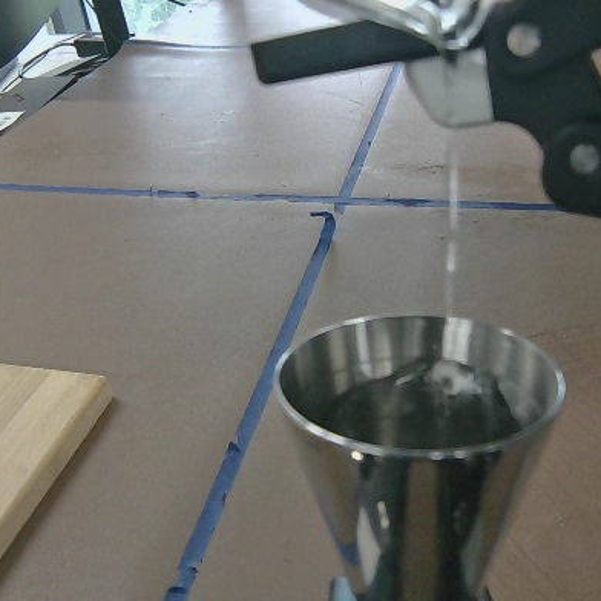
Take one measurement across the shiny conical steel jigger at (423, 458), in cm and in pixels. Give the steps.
Physical size ≈ 3.9 cm
Edges: (301, 458), (534, 458)
Apparent size = 534 - 301 = 233 px
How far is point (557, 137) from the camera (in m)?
0.100
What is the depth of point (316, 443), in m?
0.118
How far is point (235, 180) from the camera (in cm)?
64.7
